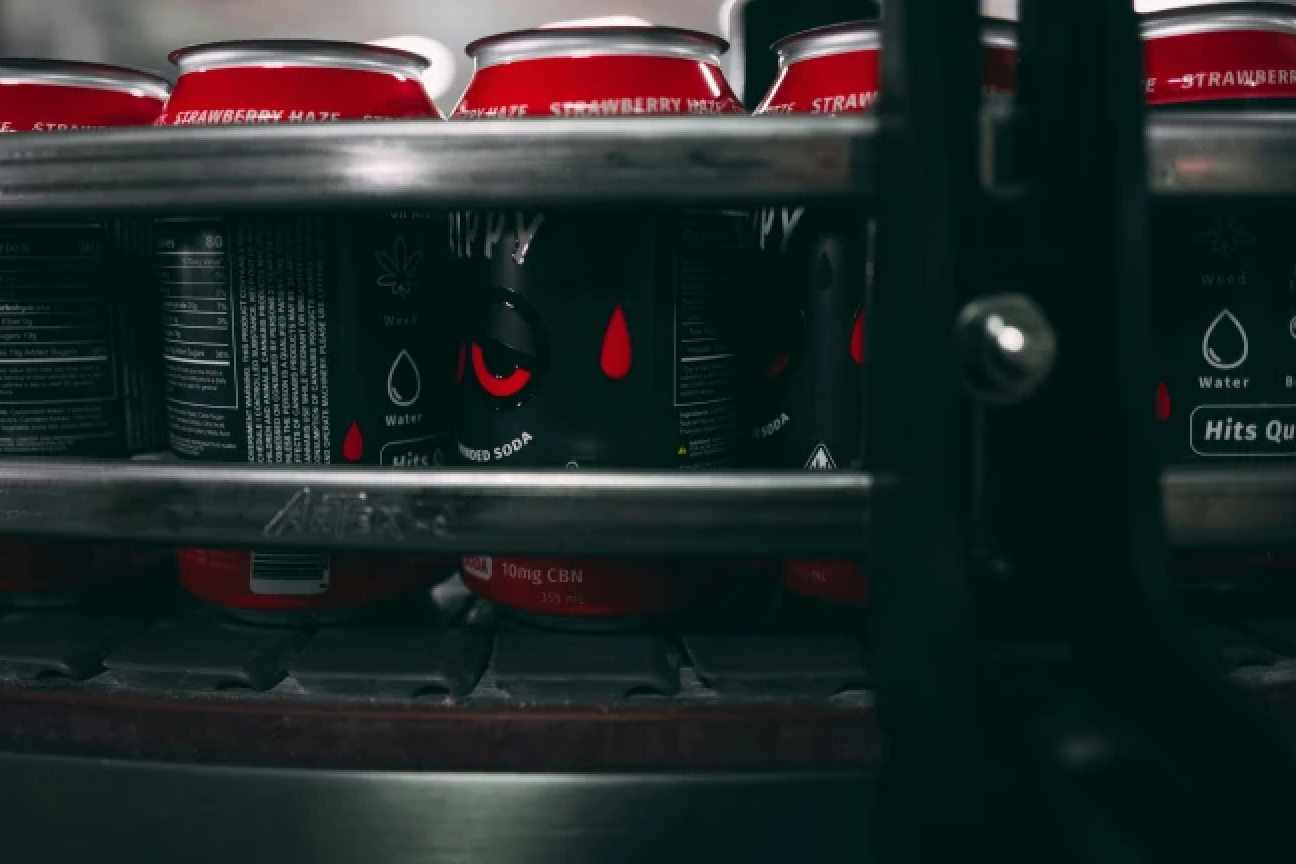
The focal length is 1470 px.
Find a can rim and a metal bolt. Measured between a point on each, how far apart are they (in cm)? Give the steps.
Can rim: pixel (597, 45), depth ~ 31.3 cm
Metal bolt: pixel (1005, 347), depth ~ 23.1 cm
Difference across the image ~ 9.3 cm
Depth difference = 31.3 - 23.1 = 8.2 cm
Total distance = sqrt(difference across the image**2 + depth difference**2) = sqrt(9.3**2 + 8.2**2) = 12.4 cm
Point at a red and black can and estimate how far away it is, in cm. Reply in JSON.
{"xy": [599, 313], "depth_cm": 29.4}
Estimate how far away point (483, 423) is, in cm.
30.6
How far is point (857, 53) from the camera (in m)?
0.316
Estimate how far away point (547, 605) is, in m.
0.316
